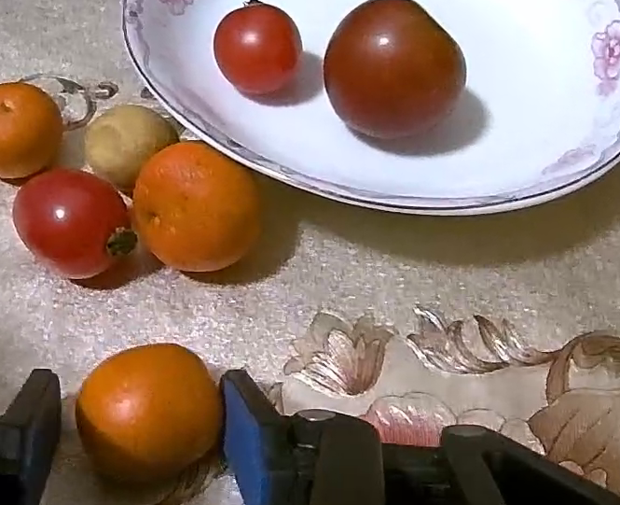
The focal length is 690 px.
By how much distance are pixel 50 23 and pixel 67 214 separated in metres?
0.118

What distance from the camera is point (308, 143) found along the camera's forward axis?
0.209 metres

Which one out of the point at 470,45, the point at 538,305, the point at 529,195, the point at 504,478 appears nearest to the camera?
the point at 504,478

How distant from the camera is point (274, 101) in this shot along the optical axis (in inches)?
8.60

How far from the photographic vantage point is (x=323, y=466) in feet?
0.284

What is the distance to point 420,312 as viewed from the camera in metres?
0.185

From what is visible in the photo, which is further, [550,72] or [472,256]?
[550,72]

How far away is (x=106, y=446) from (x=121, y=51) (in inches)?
6.45

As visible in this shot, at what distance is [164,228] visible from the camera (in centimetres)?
17.1

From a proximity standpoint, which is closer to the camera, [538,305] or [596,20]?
[538,305]

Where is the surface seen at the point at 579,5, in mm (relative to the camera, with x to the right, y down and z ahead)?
(106, -89, 236)

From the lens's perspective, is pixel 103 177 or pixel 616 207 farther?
pixel 616 207

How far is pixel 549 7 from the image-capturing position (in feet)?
0.800

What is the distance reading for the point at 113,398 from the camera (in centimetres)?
12.4

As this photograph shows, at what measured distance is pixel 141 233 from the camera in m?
0.179

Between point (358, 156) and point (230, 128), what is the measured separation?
3.9cm

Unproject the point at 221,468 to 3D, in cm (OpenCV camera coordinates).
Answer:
(-1.9, 5.1, 15.8)

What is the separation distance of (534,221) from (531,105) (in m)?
0.043

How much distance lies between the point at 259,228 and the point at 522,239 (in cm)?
8.0

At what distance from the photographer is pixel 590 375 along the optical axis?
176 mm

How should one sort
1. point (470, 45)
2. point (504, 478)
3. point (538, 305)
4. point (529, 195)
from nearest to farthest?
point (504, 478) < point (529, 195) < point (538, 305) < point (470, 45)

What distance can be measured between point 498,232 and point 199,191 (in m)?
0.091

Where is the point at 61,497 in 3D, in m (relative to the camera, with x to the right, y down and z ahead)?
(-0.056, 0.059, 0.149)
